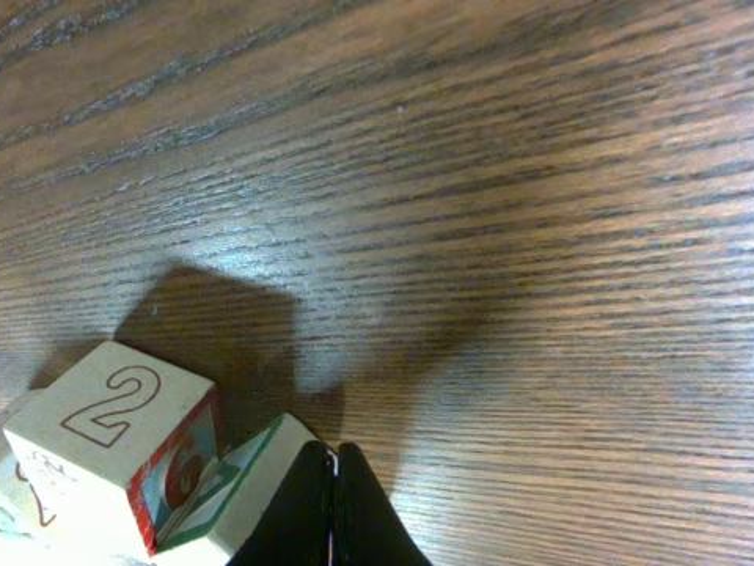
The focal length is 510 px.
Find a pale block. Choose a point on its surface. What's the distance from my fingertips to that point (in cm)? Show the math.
Where the fingertips would meet: at (327, 468), depth ≈ 9.5 cm
Pale block: at (115, 437), depth ≈ 9.7 cm
Ahead = object depth - fingertip depth = 9.7 - 9.5 = 0.2 cm
Right of the fingertips ≈ -4.1 cm
Down from the fingertips ≈ -0.5 cm
Straight-line distance = √(ahead² + right² + down²) = √(0.2² + (-4.1)² + (-0.5)²) = 4.1 cm
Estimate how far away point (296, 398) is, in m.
0.104
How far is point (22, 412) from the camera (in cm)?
10.2
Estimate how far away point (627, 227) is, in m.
0.061
